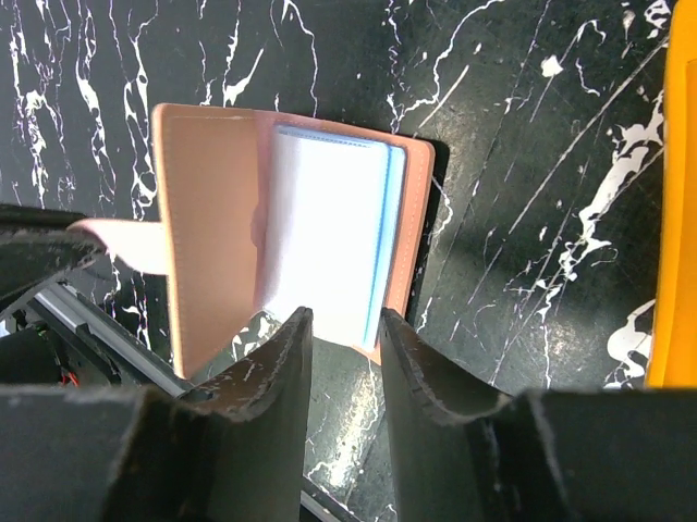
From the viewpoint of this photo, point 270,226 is 202 millimeters away.
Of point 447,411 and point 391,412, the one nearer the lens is point 447,411.
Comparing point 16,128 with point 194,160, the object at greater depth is point 16,128.
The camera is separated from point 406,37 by 164 millimeters.
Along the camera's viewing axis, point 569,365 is 165 millimeters out.
